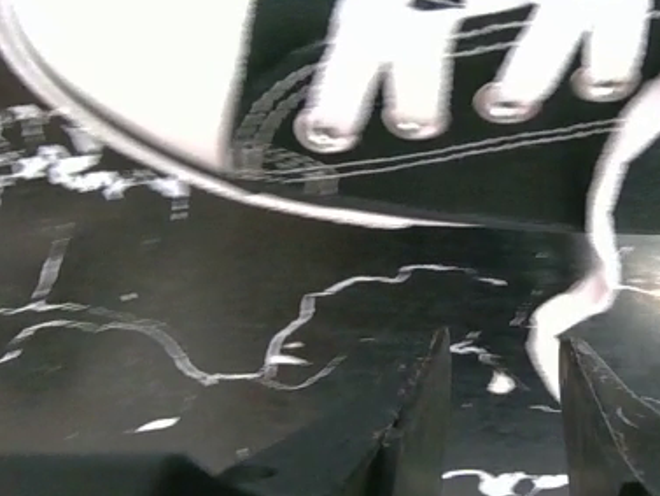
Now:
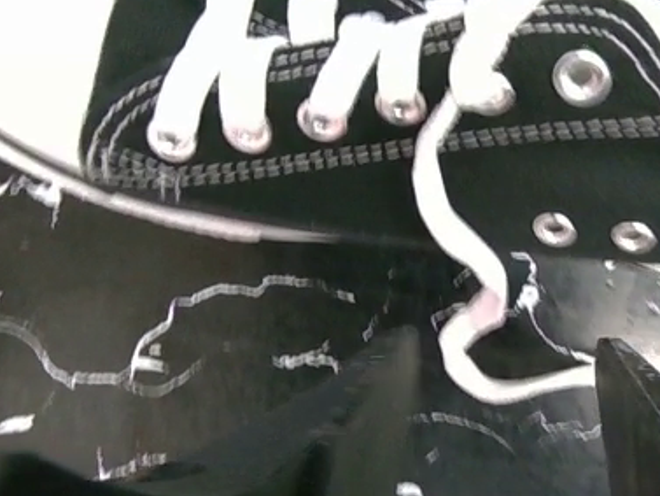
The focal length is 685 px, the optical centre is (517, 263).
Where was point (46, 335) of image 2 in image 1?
[181, 334]
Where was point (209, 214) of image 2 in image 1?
[362, 208]
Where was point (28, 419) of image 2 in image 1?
[172, 420]
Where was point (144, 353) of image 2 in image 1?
[283, 349]
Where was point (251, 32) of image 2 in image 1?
[417, 2]
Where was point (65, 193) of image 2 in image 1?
[194, 188]
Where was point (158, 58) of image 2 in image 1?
[309, 41]
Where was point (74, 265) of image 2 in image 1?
[203, 260]
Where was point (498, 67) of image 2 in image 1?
out of view
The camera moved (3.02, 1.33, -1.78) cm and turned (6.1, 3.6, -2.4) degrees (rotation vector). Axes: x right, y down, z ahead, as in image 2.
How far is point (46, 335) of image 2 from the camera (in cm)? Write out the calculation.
Same point in image 1: (181, 334)
Lens distortion: too large to triangulate
Depth: about 18.8 cm
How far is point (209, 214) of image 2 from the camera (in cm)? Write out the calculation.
Same point in image 1: (362, 208)
Lens distortion: small
Without the rotation = (362, 208) rotated by (-6.1, -3.6, 2.4) degrees = (318, 273)
Shift in x = 318 - 209 = 109 px
Pixels from centre = 318 - 517 = -199 px
Depth = (focal length * move right - pixels from centre * move ahead) / shift = (685 * 3.02 - (-199) * (-1.78)) / 109 = (2068.7 - 354.22) / 109 = 1714.48 / 109 = 15.7 cm
